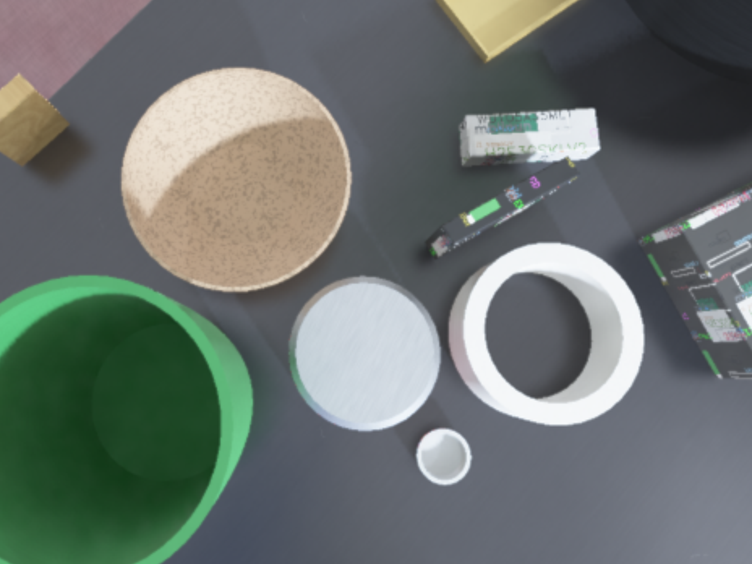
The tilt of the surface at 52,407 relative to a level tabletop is 88°.
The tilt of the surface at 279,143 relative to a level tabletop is 42°.
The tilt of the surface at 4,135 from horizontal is 90°.
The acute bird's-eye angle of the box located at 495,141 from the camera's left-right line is 4°.
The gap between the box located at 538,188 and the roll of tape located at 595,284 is 1.8 centimetres.
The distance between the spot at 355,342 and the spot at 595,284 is 13.8 centimetres.
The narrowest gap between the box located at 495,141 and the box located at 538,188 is 1.2 centimetres.
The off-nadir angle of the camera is 7°.
